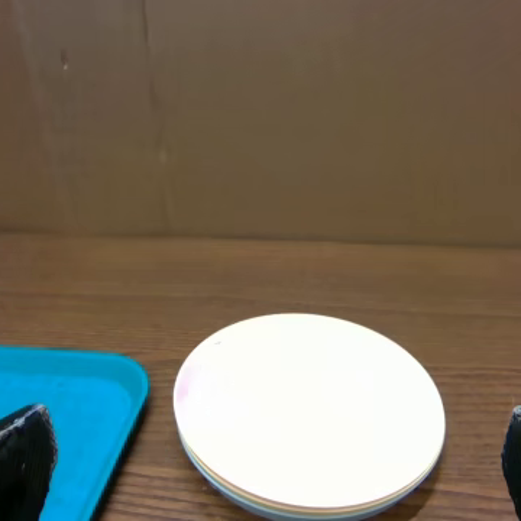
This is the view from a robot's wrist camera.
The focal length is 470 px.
From the wrist camera, does the white plate at pixel column 311, row 411 show up left or right of the gripper?
Answer:
Right
how much further does the gripper need to advance to be level with the white plate at pixel column 311, row 411
Roughly is fine.
Answer:
0.18 metres
